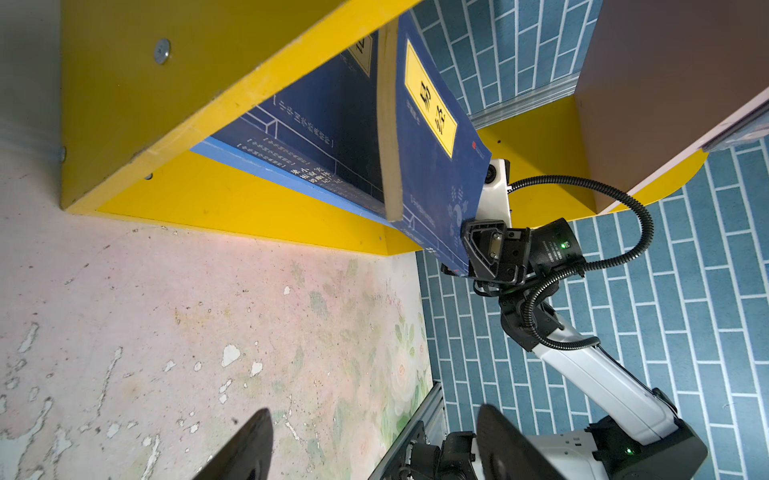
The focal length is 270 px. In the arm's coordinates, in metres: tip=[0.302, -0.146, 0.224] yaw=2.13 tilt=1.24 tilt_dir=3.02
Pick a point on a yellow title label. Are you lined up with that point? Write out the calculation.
Yellow title label: at (420, 87)
Going straight down, the gripper lands at: (103, 398)
Gap right in the image ~ 0.047 m
Gap up in the image ~ 0.194 m
Image right, in the arm's axes = (cos(yaw), sin(yaw)) = (cos(2.13), sin(2.13)) = (-0.531, 0.848)
Image up, in the arm's axes = (-sin(yaw), cos(yaw)) = (-0.848, -0.531)
Move = gap right * image right + gap up * image up = 0.047 * (-0.531, 0.848) + 0.194 * (-0.848, -0.531) = (-0.189, -0.063) m
Target = tip + move = (0.302, -0.146) + (-0.189, -0.063) = (0.113, -0.209) m
Distance to move = sqrt((-0.189)**2 + (-0.063)**2) = 0.199 m
Lined up (within 0.02 m)? 0.199 >= 0.02, so no
